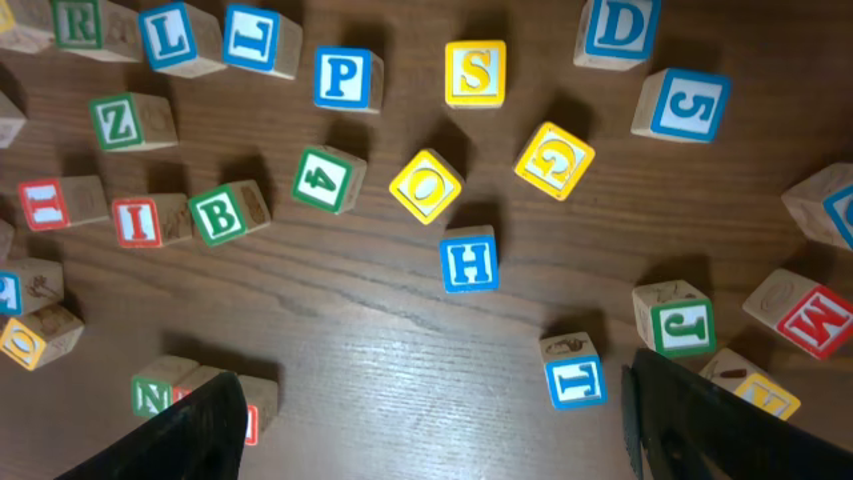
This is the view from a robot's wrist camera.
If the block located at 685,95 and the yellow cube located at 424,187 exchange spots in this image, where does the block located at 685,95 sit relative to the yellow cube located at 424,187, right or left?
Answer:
Left
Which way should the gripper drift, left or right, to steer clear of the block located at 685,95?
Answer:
Left
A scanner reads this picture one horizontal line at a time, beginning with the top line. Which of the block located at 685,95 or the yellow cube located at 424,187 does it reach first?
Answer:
The block
